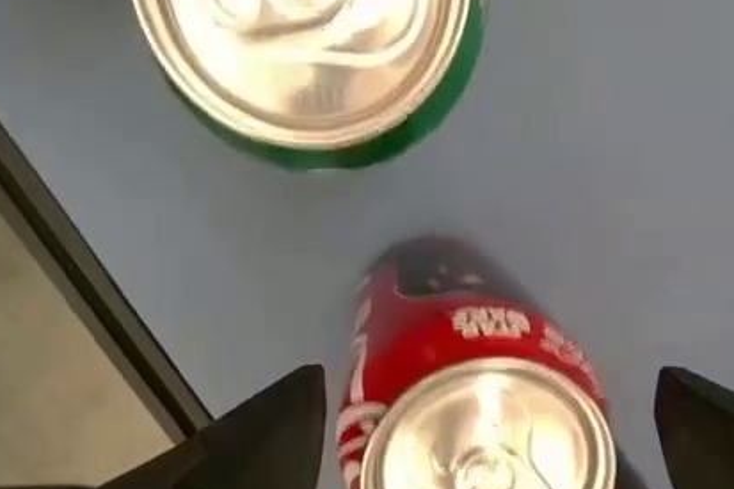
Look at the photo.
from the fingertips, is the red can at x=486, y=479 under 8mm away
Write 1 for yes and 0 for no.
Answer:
0
